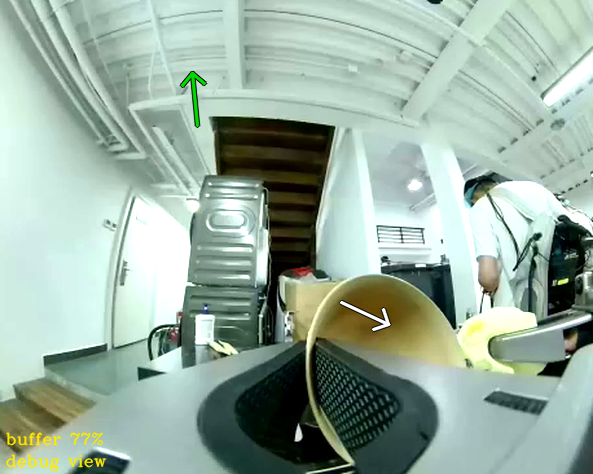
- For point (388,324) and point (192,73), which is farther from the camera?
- Point (192,73), it's more distant.
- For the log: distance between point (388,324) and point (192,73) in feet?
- It comes to 7.2 ft.
